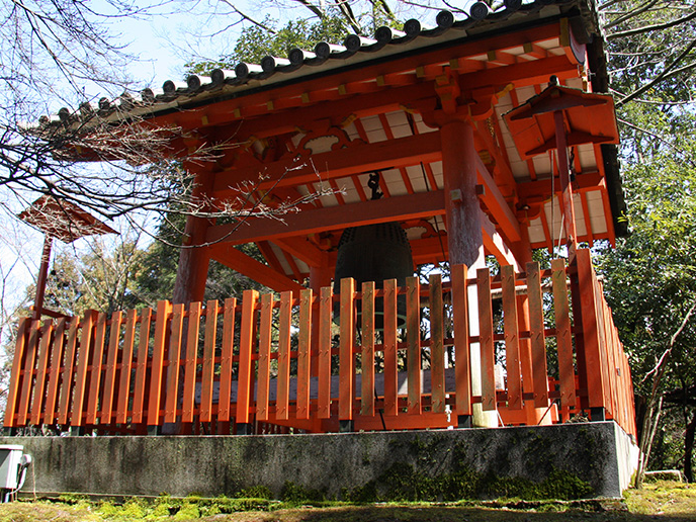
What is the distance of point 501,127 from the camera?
746cm

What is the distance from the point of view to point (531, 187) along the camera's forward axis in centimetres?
828

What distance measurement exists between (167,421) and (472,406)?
7.88 feet

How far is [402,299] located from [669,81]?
46.9 feet

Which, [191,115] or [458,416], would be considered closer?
[458,416]

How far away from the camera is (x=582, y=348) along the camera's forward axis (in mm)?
4219

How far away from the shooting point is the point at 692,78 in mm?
16732

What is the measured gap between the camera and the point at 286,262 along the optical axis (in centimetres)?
975

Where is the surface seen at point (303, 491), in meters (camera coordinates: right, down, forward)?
(-0.29, 1.54, 4.35)

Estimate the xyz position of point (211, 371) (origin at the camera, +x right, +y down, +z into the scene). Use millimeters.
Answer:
(-1058, 861, 5063)

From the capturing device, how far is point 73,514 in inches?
185

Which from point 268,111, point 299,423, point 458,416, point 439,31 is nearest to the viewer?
point 458,416

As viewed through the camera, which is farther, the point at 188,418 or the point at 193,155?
the point at 193,155

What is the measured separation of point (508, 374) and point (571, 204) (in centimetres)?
162

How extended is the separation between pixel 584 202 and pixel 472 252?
11.5 ft

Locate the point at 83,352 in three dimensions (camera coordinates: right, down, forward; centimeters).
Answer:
(-230, 79, 567)

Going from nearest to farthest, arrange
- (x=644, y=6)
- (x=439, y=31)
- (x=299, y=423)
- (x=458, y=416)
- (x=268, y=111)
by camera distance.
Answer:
(x=458, y=416) < (x=439, y=31) < (x=268, y=111) < (x=299, y=423) < (x=644, y=6)

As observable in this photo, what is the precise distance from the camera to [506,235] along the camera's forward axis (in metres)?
8.08

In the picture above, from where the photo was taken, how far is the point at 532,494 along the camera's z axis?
386 cm

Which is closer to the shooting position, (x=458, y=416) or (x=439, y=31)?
(x=458, y=416)

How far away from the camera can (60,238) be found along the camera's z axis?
5.72 m

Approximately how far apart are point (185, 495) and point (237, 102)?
353 centimetres

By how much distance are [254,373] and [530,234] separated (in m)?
5.67
